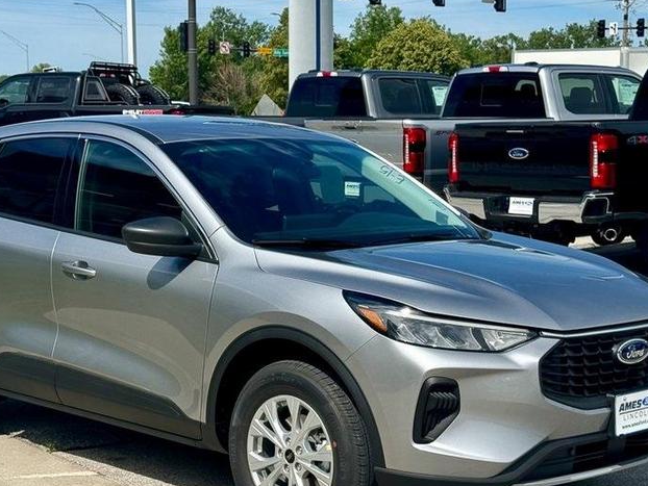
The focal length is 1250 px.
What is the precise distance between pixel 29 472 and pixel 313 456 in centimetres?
187

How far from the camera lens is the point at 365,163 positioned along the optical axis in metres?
6.38

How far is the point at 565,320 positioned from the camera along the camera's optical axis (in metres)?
4.69

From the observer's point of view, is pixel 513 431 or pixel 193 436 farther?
pixel 193 436

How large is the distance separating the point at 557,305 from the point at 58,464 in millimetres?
2766

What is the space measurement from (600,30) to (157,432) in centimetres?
5481

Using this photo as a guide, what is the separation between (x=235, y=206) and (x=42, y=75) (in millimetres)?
20766

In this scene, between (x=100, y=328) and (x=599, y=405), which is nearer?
(x=599, y=405)

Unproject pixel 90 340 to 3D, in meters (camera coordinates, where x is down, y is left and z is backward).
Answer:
(0.45, 1.09, -5.79)

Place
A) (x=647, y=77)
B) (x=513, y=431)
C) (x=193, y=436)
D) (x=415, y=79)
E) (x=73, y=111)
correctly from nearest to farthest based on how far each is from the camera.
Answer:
(x=513, y=431)
(x=193, y=436)
(x=647, y=77)
(x=415, y=79)
(x=73, y=111)

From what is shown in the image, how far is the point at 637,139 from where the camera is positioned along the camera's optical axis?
12.0 m

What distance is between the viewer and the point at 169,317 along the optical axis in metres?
5.37

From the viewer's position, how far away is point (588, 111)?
15.2 metres

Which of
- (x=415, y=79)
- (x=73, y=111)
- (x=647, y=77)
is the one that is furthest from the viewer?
(x=73, y=111)

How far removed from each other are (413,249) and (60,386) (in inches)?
73.5

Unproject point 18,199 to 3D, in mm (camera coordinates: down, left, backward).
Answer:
(-226, 1581, -6439)

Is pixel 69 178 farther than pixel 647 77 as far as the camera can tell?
No

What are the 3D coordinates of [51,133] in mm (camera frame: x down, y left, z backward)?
(-565, 1406, -6433)

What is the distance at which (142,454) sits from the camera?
642 centimetres

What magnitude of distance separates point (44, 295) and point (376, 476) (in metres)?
2.15

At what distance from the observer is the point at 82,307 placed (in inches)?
228

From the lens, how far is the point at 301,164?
600 cm

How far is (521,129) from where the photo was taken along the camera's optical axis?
12223 mm
